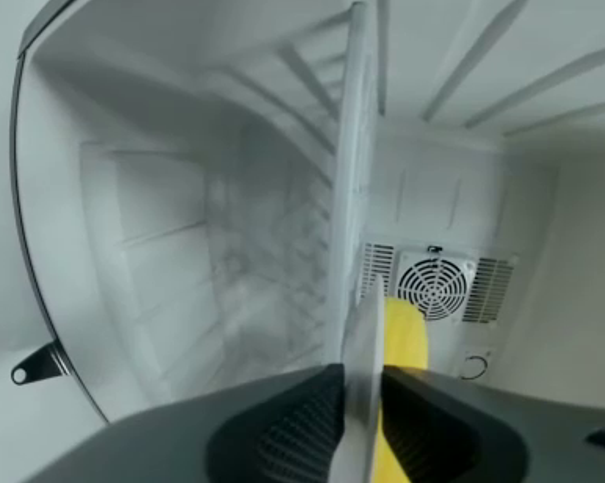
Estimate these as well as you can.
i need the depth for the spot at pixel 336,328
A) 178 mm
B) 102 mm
B
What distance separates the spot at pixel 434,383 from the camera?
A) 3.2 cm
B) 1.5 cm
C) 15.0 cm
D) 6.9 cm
D
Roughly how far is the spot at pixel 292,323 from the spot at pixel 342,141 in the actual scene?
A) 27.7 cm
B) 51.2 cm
A
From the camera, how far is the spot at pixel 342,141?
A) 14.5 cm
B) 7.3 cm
B
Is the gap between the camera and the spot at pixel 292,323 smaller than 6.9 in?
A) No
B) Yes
A
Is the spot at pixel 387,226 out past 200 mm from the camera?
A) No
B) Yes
B
